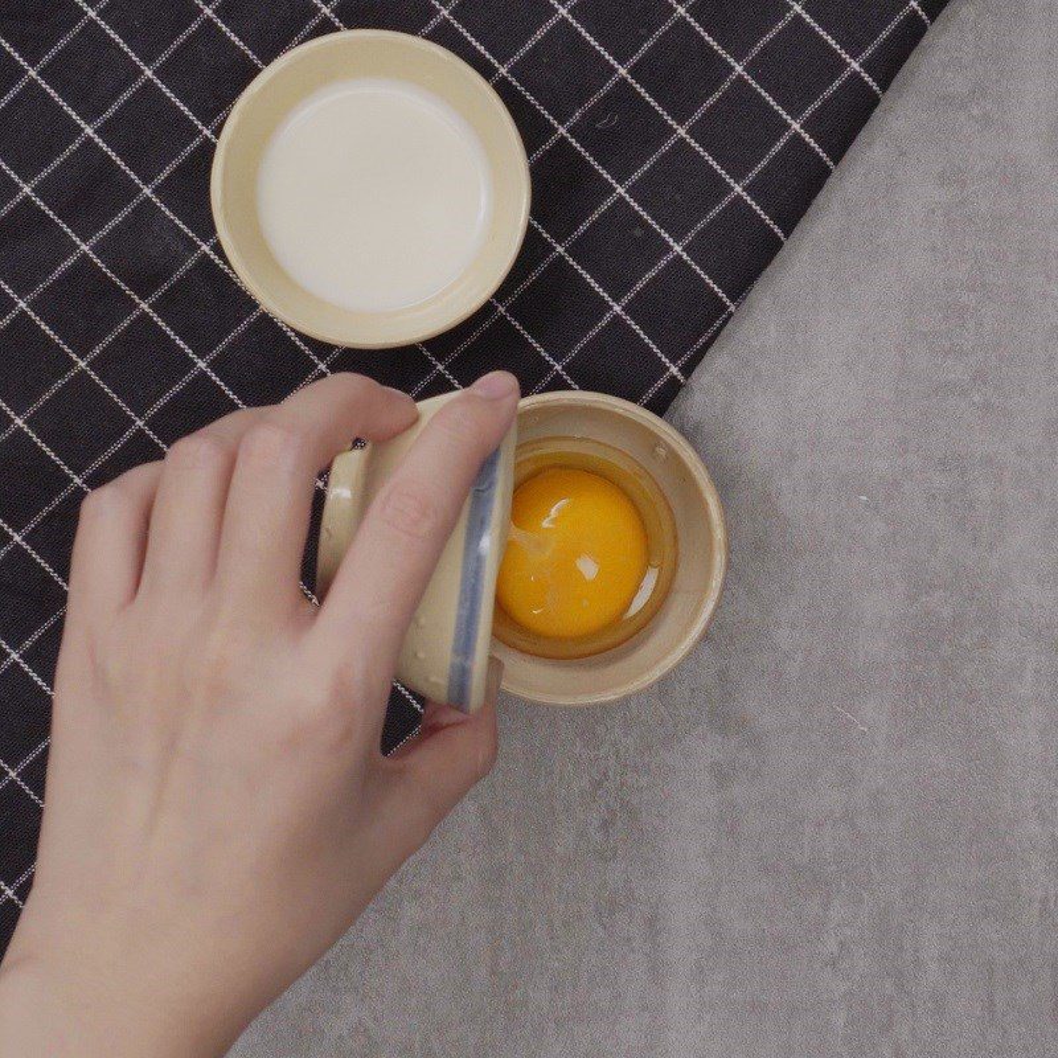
[request] From the camera's point of view, which is nearer: point x=76, y=1 or point x=460, y=737?
[reply] point x=460, y=737
[request] What is the depth value of the bowl rim at x=233, y=138 in meters?
[reply] roughly 0.456 m
[request] Point x=798, y=177 — depth in meters?
[reply] roughly 0.481 m
[request] How far is point x=460, y=737 located from the bowl rim at x=233, y=138 in meters?
[reply] roughly 0.177 m
